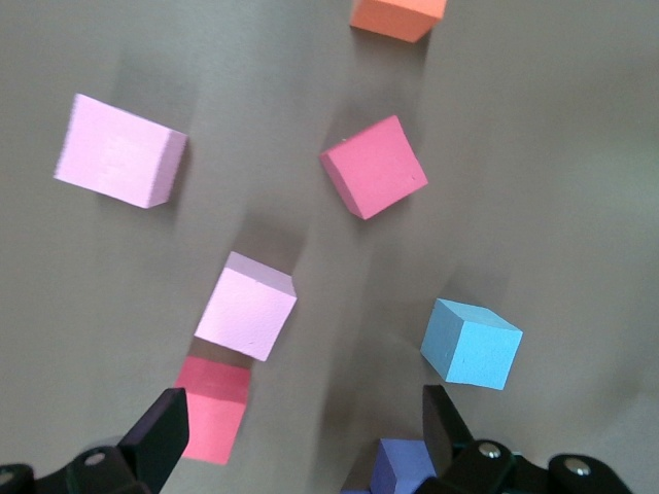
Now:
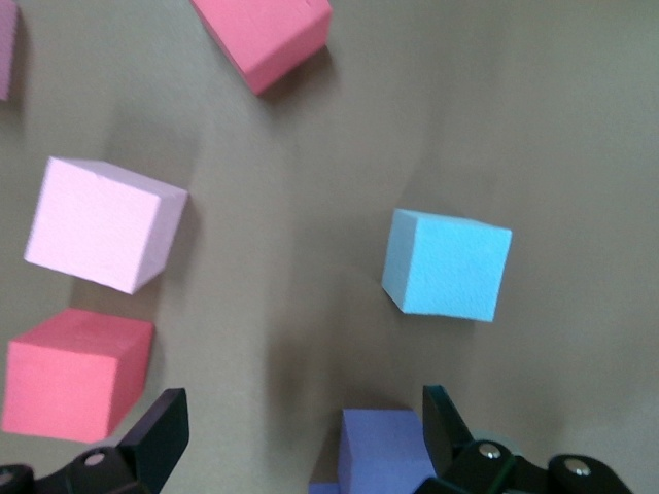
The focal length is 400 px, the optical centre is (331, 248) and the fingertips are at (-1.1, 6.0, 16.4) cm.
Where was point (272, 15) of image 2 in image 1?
[389, 184]
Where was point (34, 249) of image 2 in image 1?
[202, 328]
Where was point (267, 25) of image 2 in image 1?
[384, 189]
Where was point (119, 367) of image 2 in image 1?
[243, 410]
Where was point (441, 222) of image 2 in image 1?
[478, 324]
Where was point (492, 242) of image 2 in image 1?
[510, 338]
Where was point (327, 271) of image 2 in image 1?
[383, 339]
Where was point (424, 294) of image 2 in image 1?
[461, 370]
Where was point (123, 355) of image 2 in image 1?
[245, 401]
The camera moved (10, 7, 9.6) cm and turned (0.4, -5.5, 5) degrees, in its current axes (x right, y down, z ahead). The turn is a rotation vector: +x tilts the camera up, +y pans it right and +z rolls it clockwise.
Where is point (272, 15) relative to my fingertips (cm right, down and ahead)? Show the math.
In image 1: (389, 184)
Lens distortion: small
With the camera's turn undone = (389, 184) rotated by (-0.4, 5.5, -5) degrees = (423, 179)
Shift in y = 179 - 15 = 164 px
Pixels from centre = 179 - 248 = -69 px
Depth = (focal length * move down - pixels from centre * move ahead) / shift = (400 * 7 - (-69) * 9.6) / 164 = (2800 - (-662.4)) / 164 = 3462.4 / 164 = 21.1 cm
Right of the camera = (x - centre x) * depth / focal length = (272 - 331) * 21.1 / 400 = -3.1 cm
Down from the camera = (y - centre y) * depth / focal length = (15 - 248) * 21.1 / 400 = -12.3 cm
From the fingertips = (right, down, depth) - fingertips = (-3.1, -12.3, 21.1) - (-1.1, 6.0, 16.4) = (-2.0, -18.3, 4.7) cm
Between the fingers? no
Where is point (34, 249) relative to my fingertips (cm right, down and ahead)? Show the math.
In image 1: (202, 328)
Lens distortion: small
With the camera's turn undone = (202, 328) rotated by (-0.4, 5.5, -5) degrees = (250, 338)
Shift in x = 250 - 34 = 216 px
Pixels from centre = 250 - 331 = -81 px
Depth = (focal length * move right - pixels from centre * move ahead) / shift = (400 * 10 - (-81) * 9.6) / 216 = (4000 - (-777.6)) / 216 = 4777.6 / 216 = 22.1 cm
Right of the camera: about -16.7 cm
Down from the camera: about 0.1 cm
From the fingertips = (right, down, depth) - fingertips = (-16.7, 0.1, 22.1) - (-1.1, 6.0, 16.4) = (-15.6, -5.9, 5.7) cm
Between the fingers? no
